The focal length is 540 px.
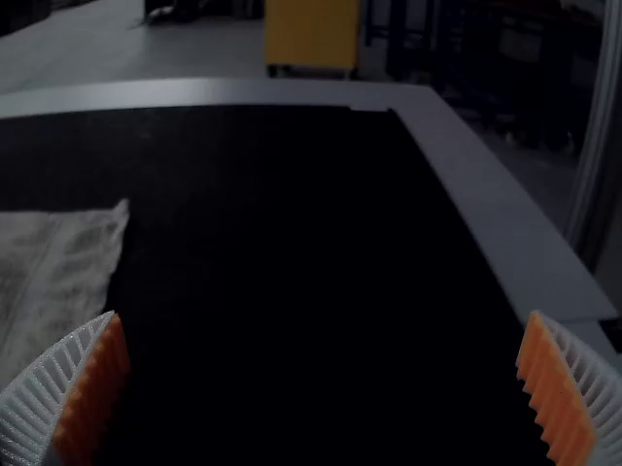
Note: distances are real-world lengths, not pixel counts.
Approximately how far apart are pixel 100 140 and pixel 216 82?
0.383 meters

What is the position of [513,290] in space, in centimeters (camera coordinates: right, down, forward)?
(17.9, 4.2, 46.1)

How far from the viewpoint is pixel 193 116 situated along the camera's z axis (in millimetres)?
834

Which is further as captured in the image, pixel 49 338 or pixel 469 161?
pixel 469 161

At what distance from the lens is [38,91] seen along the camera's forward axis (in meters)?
1.037

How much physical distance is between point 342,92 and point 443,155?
34.5 cm

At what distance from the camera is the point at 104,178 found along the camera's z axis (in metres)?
0.617

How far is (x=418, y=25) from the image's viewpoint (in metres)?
3.787

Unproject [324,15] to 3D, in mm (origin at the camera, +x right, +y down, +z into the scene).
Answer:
(35, -1392, 2976)

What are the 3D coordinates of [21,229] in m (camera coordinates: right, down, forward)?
(-0.320, -0.016, 0.495)

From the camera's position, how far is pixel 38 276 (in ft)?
1.406

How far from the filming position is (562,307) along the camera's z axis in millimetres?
440

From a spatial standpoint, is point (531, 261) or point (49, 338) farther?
point (531, 261)

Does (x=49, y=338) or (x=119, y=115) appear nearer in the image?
(x=49, y=338)

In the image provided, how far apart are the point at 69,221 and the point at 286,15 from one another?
2.836 metres

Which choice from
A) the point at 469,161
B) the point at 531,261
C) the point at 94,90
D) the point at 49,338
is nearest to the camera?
the point at 49,338

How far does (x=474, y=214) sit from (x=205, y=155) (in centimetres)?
35.2

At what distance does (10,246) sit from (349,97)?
697 mm

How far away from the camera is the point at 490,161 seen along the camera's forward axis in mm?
740

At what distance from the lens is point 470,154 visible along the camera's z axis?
29.86 inches

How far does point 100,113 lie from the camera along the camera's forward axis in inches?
33.68

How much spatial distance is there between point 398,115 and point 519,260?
0.459 m

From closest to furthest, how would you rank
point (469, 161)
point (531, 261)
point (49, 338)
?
point (49, 338)
point (531, 261)
point (469, 161)
